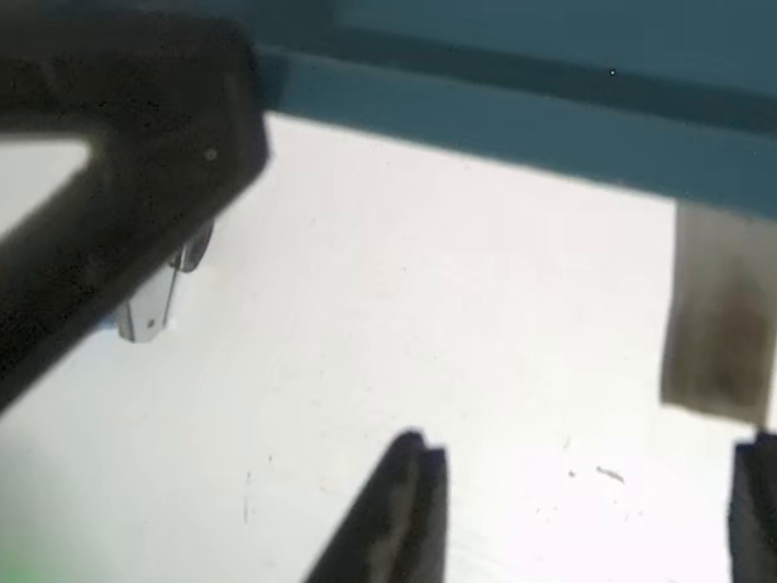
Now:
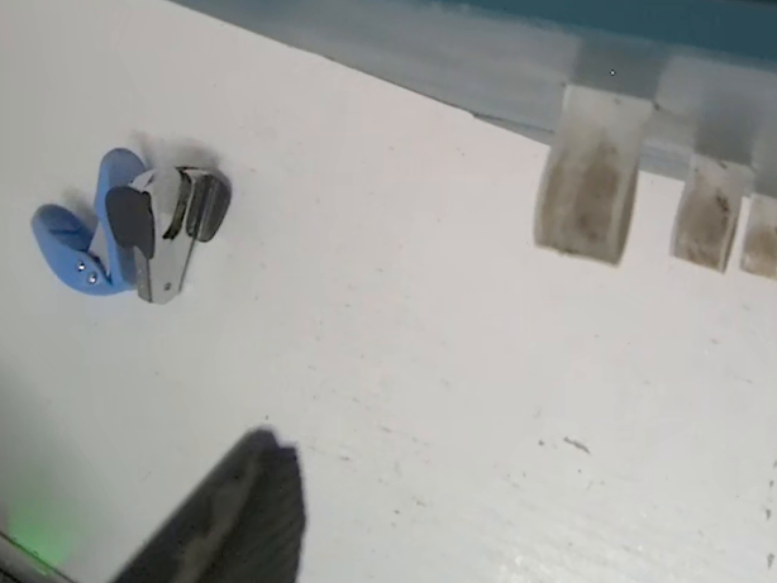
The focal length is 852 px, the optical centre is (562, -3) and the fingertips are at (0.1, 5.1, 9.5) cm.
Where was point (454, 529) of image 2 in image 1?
[484, 569]
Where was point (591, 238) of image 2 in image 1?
[735, 400]
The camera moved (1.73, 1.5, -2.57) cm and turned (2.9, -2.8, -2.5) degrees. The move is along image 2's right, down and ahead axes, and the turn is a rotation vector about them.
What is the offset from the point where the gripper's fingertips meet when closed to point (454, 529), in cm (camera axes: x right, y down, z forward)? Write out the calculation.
Match in image 1: (484, 569)
Lens distortion: small
With the camera's turn undone = (484, 569) rotated by (-2.9, 2.8, 2.5) degrees = (497, 628)
Shift in y = 628 − 529 = 99 px
Pixels from centre = 628 − (-3) = 631 px
Depth = (focal length × move down − pixels from centre × move ahead) / shift = (852 × 1.5 − 631 × (-2.57)) / 99 = (1278 − (-1621.67)) / 99 = 2899.67 / 99 = 29.3 cm
Right of the camera ≈ -3.7 cm
Down from the camera ≈ 17.1 cm
From the fingertips = (right, down, depth) − fingertips = (-3.7, 17.1, 29.3) − (0.1, 5.1, 9.5) = (-3.8, 12.0, 19.8) cm
If I closed now, would that point be between the fingertips? no
